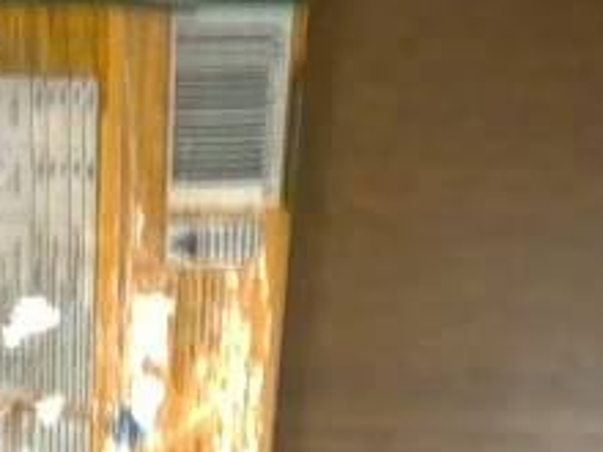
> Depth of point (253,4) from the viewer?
20.5 centimeters
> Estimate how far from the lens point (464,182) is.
24.5 centimeters
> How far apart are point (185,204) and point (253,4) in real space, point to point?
4.7 centimeters
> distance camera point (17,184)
20.3 centimeters
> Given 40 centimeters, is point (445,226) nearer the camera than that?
Yes
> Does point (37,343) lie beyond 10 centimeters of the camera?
Yes
